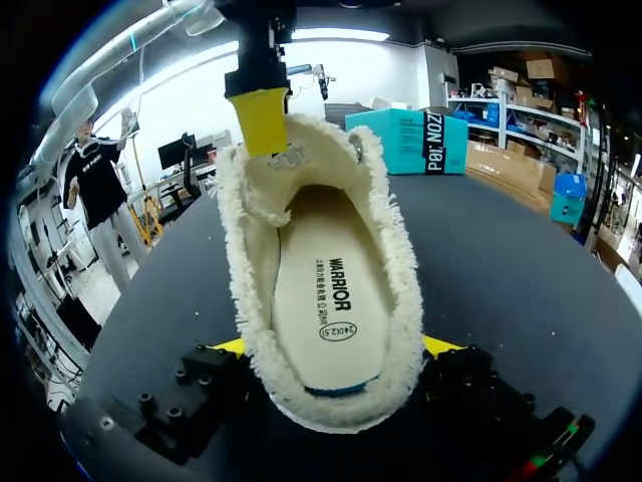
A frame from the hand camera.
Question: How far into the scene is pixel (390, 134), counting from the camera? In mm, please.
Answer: 359 mm

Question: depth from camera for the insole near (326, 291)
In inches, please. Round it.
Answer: 4 in

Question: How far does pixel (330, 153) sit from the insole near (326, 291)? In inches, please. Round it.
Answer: 3 in

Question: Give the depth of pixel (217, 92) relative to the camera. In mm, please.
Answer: 2022 mm

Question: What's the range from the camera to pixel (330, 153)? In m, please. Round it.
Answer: 0.11 m

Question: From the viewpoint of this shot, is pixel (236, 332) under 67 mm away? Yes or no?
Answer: No

